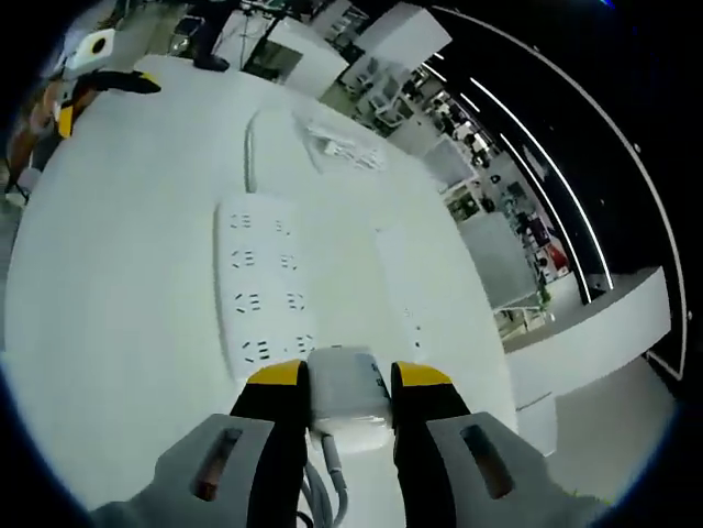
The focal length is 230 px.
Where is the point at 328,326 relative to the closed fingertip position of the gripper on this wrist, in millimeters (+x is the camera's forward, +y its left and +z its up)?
(149, 37, -23)

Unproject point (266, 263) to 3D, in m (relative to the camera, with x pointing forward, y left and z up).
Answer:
(0.222, 0.084, -0.001)

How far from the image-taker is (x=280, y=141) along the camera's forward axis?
379 mm

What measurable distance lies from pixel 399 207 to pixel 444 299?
255mm

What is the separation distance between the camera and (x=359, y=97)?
3.185m

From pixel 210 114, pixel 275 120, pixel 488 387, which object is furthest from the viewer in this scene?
pixel 488 387

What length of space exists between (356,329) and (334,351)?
193mm

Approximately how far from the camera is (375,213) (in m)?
0.470

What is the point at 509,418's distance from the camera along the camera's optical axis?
546 mm

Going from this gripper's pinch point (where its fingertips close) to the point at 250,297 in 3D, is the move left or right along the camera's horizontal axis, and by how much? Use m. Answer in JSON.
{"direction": "left", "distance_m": 0.102}

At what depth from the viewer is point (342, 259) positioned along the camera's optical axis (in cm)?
34.5

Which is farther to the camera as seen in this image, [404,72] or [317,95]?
[404,72]

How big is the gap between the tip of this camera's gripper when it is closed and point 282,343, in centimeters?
10.1

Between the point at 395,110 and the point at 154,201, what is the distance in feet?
9.883

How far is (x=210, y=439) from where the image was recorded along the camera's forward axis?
45mm

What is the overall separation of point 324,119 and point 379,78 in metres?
3.322

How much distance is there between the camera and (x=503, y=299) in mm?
870

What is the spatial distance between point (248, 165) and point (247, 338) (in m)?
0.253

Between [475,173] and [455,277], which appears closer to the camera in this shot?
[455,277]

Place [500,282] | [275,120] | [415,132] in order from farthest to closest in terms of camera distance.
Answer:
[415,132] → [500,282] → [275,120]

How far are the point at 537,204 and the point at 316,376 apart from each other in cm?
468.4

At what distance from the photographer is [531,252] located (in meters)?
3.188

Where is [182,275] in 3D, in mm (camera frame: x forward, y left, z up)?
(186, 165, -13)

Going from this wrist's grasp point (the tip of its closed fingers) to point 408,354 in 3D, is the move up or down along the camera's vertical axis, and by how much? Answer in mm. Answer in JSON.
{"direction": "down", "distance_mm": 94}

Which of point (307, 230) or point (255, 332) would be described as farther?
point (307, 230)

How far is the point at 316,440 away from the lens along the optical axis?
0.077 meters

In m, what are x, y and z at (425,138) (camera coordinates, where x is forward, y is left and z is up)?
(2.310, -0.870, 1.436)
